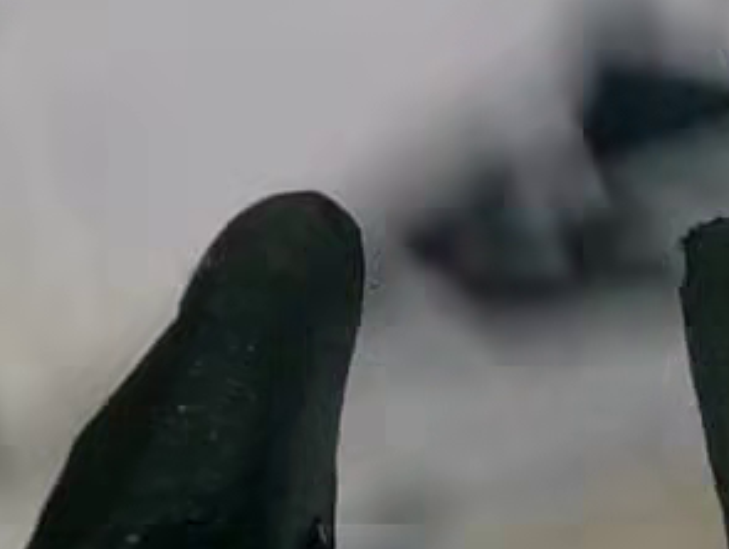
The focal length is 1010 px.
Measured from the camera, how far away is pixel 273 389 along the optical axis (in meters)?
0.071

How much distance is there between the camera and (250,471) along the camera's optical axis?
66 mm

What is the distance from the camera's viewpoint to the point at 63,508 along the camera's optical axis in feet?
0.216

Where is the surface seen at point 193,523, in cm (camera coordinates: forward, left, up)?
(6.2, 1.0, -1.4)

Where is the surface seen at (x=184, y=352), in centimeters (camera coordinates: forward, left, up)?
(7.3, 1.3, -0.5)

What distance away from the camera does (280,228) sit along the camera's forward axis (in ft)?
0.303

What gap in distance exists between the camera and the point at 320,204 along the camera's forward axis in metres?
0.100

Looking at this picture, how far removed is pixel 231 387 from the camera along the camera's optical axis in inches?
2.75

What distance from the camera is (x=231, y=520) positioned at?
63 millimetres

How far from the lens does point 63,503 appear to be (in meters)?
0.066

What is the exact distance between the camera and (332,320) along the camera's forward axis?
0.300ft

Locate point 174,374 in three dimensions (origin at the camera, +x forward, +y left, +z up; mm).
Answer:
(71, 13, -7)
